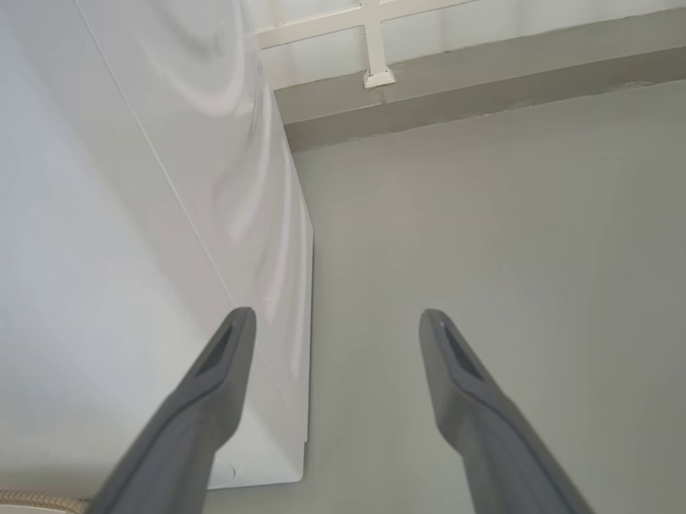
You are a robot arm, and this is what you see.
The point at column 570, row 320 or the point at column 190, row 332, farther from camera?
The point at column 570, row 320 lies farther out.
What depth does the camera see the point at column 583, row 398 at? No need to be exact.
44 centimeters.
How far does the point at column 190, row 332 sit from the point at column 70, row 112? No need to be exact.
13 centimeters or so.
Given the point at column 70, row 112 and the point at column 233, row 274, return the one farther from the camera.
The point at column 233, row 274 is the farther one.
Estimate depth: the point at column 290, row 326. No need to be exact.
Maybe 46 centimeters.
